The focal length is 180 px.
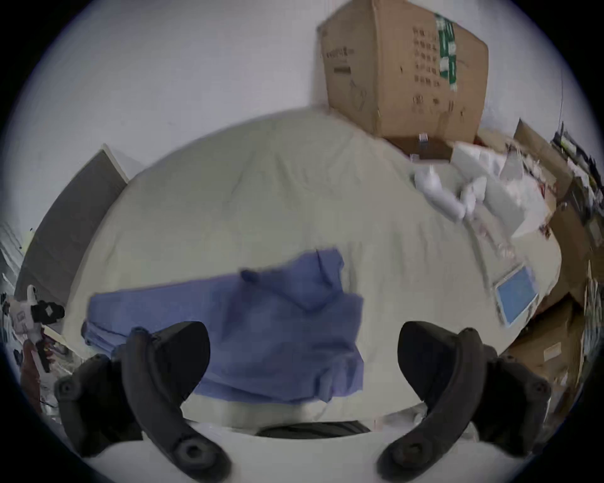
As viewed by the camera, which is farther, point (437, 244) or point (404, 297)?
point (437, 244)

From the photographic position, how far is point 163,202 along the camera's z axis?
17.59 inches

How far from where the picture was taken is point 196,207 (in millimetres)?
384

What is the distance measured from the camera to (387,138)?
18.53 inches

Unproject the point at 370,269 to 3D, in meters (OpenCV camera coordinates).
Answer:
(0.098, 0.040, 0.242)

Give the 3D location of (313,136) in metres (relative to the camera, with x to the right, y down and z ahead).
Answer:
(0.038, -0.339, 0.511)

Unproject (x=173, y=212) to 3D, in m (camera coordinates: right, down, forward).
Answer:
(-0.343, -0.079, 0.395)

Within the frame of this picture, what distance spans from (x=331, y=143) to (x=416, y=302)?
461 mm

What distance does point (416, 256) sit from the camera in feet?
0.791

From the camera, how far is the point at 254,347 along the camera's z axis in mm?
190

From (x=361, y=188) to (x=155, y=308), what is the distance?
462 millimetres

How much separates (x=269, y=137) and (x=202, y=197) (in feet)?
1.085

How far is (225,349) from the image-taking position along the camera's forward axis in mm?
190

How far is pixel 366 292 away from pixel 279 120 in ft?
2.593

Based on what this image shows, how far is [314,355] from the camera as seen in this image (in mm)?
177

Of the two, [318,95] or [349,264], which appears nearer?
[349,264]

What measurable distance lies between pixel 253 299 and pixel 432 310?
249 millimetres

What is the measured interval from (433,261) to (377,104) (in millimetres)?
476

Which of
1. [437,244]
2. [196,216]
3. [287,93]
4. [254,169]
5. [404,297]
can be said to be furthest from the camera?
[287,93]

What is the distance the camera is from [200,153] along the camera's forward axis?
0.624m

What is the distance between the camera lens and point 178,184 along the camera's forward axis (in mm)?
488

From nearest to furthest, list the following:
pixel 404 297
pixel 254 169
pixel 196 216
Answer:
pixel 404 297 < pixel 196 216 < pixel 254 169

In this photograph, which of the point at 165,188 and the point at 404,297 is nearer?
the point at 404,297
